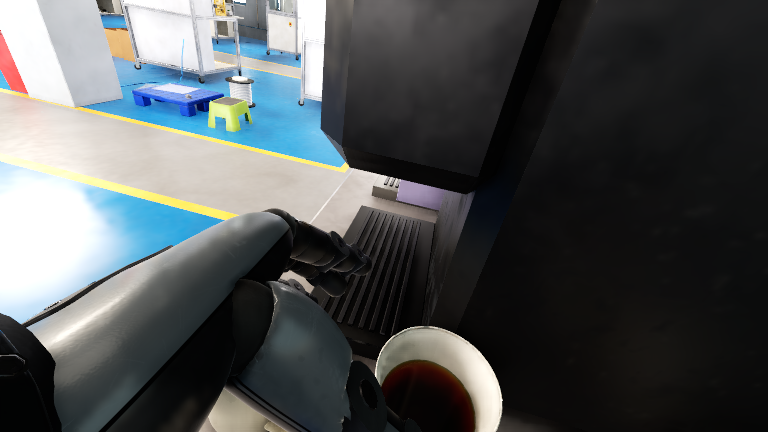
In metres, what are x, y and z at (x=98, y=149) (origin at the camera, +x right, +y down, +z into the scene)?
(-2.035, -0.474, 2.210)

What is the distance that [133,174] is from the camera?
2003 millimetres

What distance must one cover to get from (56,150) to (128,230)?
1.209 meters

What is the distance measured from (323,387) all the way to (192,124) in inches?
134.74

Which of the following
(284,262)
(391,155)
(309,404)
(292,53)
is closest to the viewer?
(309,404)

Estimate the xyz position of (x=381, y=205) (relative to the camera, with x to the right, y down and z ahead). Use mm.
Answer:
(-5, -22, 636)

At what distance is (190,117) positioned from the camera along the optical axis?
302.3 cm

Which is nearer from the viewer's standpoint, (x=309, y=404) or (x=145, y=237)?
(x=309, y=404)

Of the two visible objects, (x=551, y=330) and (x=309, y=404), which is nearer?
(x=309, y=404)

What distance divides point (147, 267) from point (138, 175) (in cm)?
248.0

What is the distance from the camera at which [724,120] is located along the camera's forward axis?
15.4 centimetres

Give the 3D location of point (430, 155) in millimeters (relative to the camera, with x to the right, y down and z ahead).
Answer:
(29, -38, 195)

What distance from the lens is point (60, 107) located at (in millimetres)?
2741

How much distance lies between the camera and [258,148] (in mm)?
2649

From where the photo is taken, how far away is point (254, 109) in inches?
139.67

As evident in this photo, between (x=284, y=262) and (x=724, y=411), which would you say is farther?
(x=724, y=411)

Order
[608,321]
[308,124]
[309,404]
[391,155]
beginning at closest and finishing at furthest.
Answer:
[309,404] → [391,155] → [608,321] → [308,124]

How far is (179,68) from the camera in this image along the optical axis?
4111 mm

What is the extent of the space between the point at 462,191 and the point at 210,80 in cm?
518.7

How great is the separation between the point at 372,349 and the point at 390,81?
273mm

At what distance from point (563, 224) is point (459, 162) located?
0.078 m

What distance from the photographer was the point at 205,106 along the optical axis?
3.189 meters

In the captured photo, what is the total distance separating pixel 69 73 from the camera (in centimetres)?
267.5
